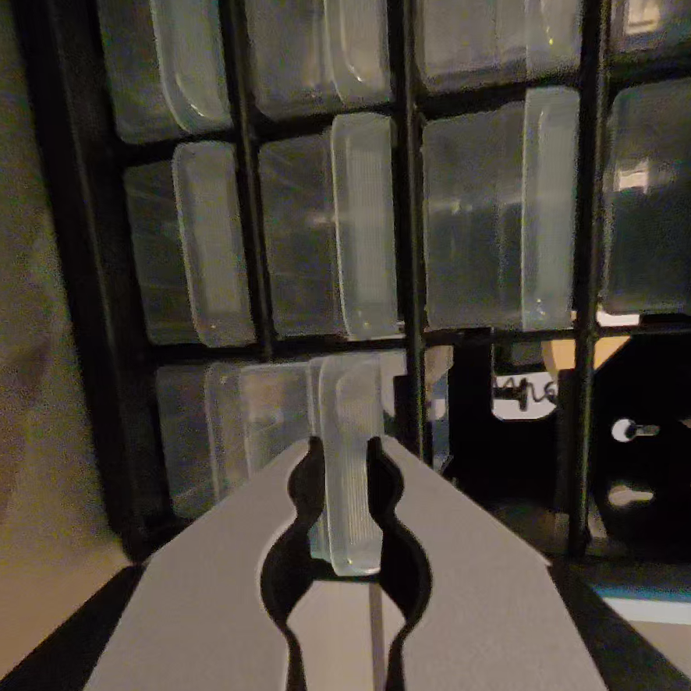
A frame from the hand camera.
Comparing the spot at pixel [681, 263] with the spot at pixel [54, 443], the object at greater depth is the spot at pixel [54, 443].
Comparing the spot at pixel [149, 552] with the spot at pixel [606, 572], the object at greater depth is the spot at pixel [149, 552].
A string stretched from the spot at pixel [681, 263] to the spot at pixel [20, 499] would measure 19 centimetres.
From the viewpoint of this photo, the spot at pixel [684, 448] is 19 centimetres away.
